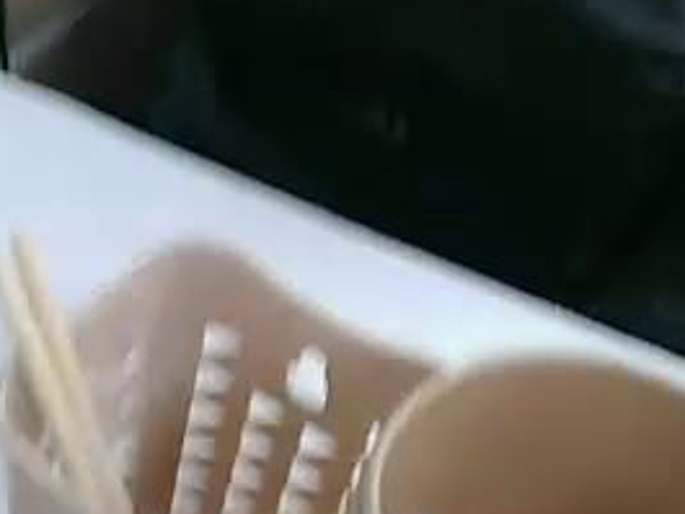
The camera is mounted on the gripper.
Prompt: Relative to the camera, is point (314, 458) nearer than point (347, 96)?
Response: Yes

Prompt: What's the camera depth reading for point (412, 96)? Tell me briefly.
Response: 0.813m or so.

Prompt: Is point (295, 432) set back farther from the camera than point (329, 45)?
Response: No

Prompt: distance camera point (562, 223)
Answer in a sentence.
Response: I'd estimate 0.803m.

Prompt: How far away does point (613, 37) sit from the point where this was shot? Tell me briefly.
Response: Somewhere near 0.717m.

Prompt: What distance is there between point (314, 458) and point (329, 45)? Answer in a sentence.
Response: My estimate is 0.562m.

